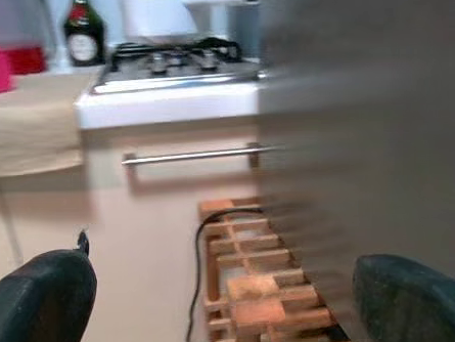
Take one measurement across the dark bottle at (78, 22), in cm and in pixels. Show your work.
Physical span ≈ 8.2 cm
Edges: (65, 22), (103, 22)
Apparent span = 103 - 65 = 38 px
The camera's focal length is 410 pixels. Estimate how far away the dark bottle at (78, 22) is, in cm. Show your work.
Depth = focal length * physical span / apparent span = 410 * 8.2 / 38 = 88.5 cm
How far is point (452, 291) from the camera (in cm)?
7.2
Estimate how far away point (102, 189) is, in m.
0.613
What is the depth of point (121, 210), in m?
0.635
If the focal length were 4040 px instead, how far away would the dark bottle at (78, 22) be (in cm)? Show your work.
Depth = focal length * physical span / apparent span = 4040 * 8.2 / 38 = 871.8 cm
